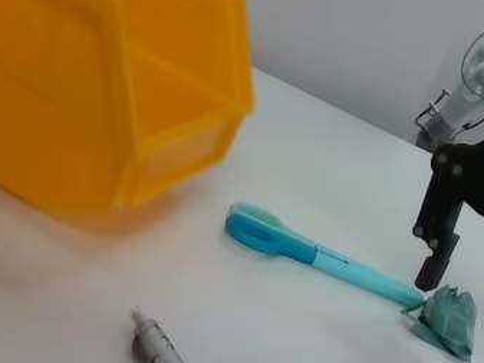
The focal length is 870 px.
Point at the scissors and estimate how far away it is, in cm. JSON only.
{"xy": [310, 253], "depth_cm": 48.7}
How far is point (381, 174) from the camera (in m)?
0.675
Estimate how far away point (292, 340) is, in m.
0.415
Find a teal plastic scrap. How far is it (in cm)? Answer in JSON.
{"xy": [450, 322], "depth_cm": 46.6}
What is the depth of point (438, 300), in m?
0.473
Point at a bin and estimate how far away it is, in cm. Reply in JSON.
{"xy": [46, 62], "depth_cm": 39.0}
